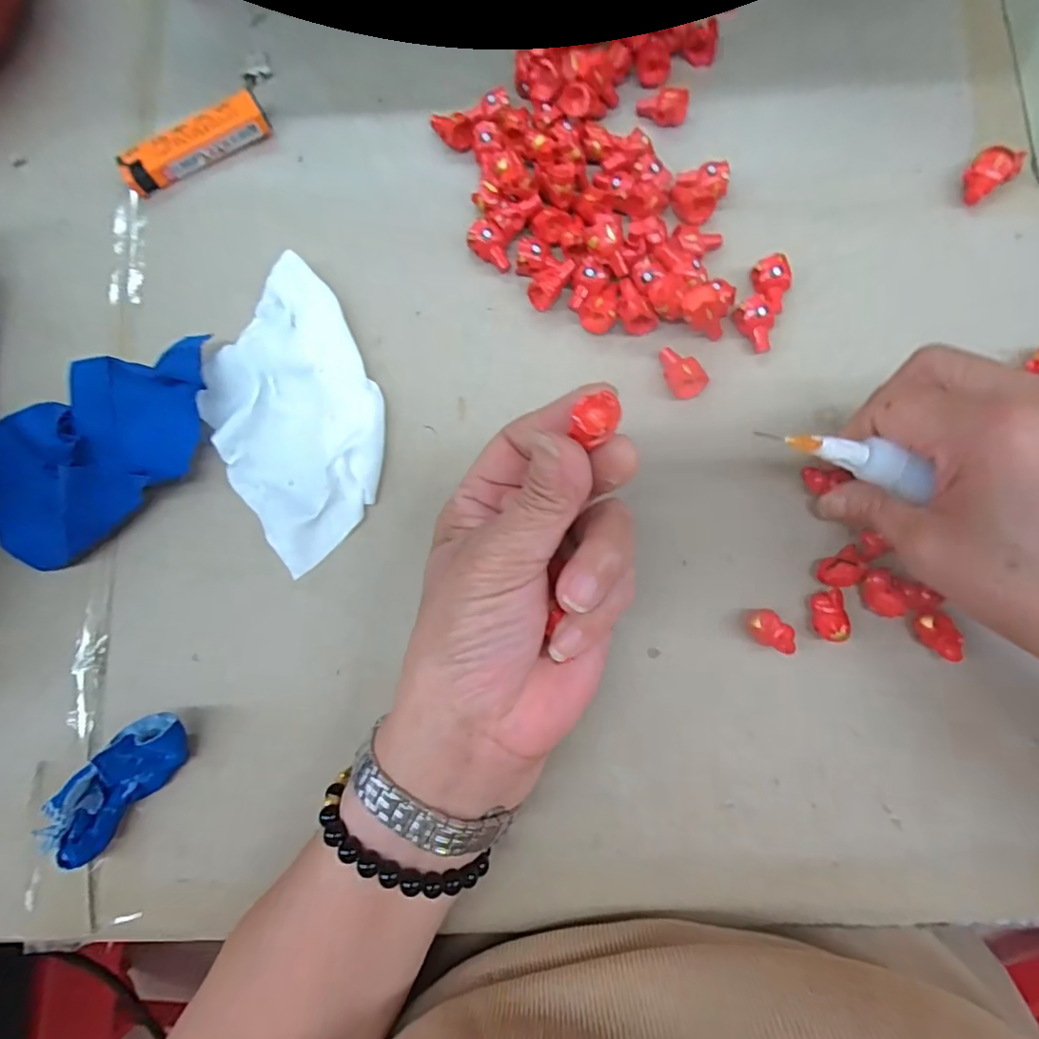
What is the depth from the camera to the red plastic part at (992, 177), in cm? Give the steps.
Edges: (961, 197), (1025, 151)
Physical size parallel to the image plane: about 3.7 cm
Size in the image = sqrt((1025 - 961)^2 + (197 - 151)^2) = 79 px
Focal length: about 560 px
Distance from the camera = focal length * physical size / size in the image = 560 * 3.7 / 79 = 26.2 cm
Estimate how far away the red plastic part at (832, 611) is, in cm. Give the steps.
Edges: (831, 587), (831, 642)
Physical size parallel to the image plane: about 2.3 cm
Size in the image = 642 - 587 = 55 px
Distance from the camera = focal length * physical size / size in the image = 560 * 2.3 / 55 = 23.4 cm
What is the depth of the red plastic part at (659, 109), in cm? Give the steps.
Edges: (635, 107), (688, 107)
Physical size parallel to the image plane: about 2.7 cm
Size in the image = 688 - 635 = 53 px
Distance from the camera = focal length * physical size / size in the image = 560 * 2.7 / 53 = 28.5 cm
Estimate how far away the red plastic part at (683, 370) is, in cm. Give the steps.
Edges: (665, 347), (696, 397)
Physical size parallel to the image plane: about 2.7 cm
Size in the image = sqrt((696 - 665)^2 + (397 - 347)^2) = 59 px
Distance from the camera = focal length * physical size / size in the image = 560 * 2.7 / 59 = 25.6 cm
